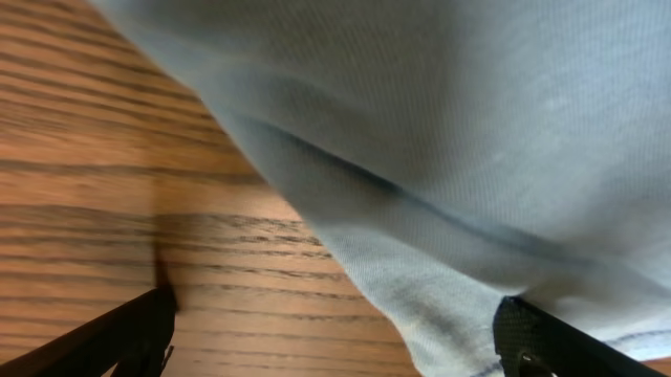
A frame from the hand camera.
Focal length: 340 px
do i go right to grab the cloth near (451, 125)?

Yes

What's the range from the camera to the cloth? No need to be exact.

It's 7 cm away.

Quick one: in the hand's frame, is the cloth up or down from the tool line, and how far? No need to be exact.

Move 5 cm up.

